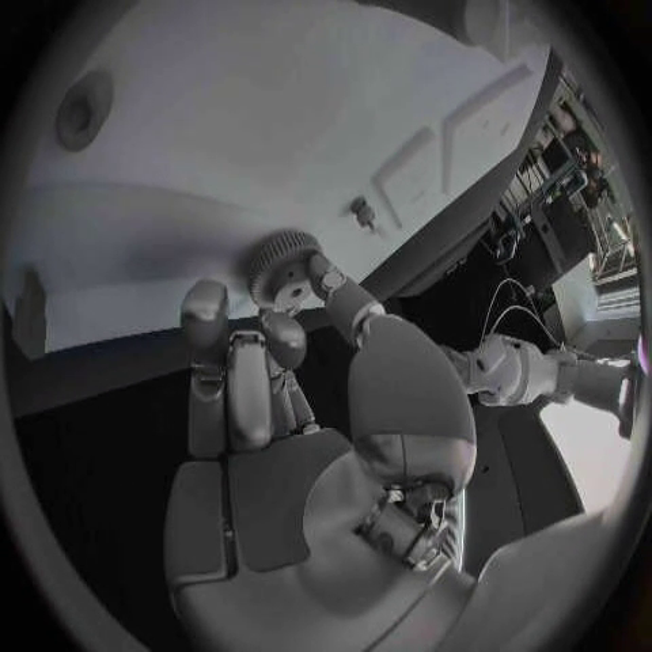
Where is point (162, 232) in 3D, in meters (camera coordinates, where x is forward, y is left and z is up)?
(0.066, 0.077, 0.037)

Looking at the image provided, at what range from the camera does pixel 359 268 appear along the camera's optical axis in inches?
9.91

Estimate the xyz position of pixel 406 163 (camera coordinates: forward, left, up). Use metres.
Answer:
(0.100, -0.060, 0.090)

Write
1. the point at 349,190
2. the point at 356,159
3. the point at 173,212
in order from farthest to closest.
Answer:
1. the point at 349,190
2. the point at 356,159
3. the point at 173,212

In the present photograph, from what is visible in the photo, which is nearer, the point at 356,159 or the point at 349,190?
the point at 356,159

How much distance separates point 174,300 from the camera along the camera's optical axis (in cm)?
10.7

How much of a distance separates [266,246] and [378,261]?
0.654ft

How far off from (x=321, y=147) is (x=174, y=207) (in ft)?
0.239

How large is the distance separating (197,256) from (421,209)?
214 millimetres

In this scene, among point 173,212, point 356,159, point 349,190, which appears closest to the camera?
point 173,212

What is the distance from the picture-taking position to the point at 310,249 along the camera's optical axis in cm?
12.4

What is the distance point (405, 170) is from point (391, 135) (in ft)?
0.097

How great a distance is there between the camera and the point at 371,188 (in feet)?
0.390

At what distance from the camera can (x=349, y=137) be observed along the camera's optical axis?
0.248ft

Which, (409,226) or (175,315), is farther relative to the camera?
(409,226)

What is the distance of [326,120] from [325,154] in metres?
0.017

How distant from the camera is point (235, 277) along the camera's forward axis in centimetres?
13.0

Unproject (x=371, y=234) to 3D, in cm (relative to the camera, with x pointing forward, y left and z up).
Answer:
(18.2, -5.5, 7.8)

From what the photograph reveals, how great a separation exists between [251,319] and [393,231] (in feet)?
0.620

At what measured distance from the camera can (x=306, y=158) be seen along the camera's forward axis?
0.250ft

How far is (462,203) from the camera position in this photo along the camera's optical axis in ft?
0.751

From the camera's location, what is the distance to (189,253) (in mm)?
86
